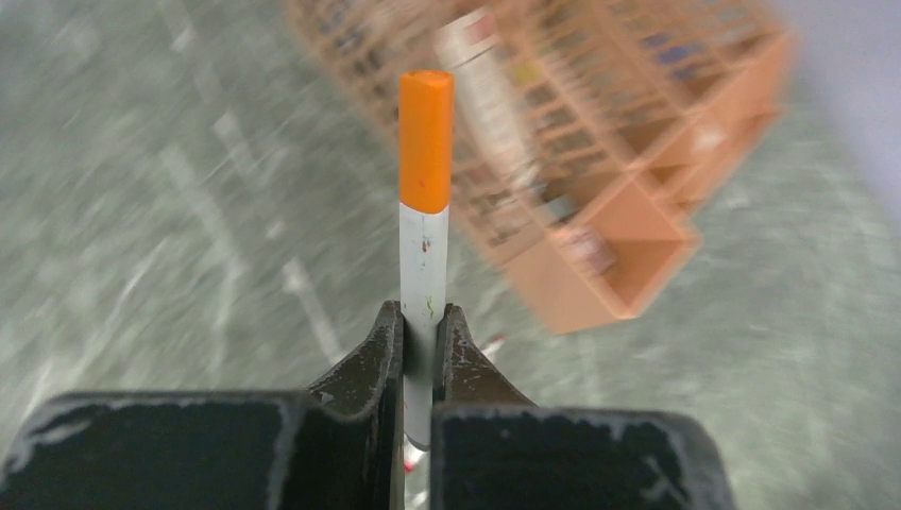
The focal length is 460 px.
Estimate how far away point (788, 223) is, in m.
0.43
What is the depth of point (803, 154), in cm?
46.0
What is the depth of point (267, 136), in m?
0.31
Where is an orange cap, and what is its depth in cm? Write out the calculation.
Location: (426, 85)
Edges: (426, 70), (426, 213)
Apparent size = 213 - 70 = 143 px
Real size ≈ 3.1 cm
Distance = focal length · real size / apparent size = 460 · 3.1 / 143 = 10.0 cm
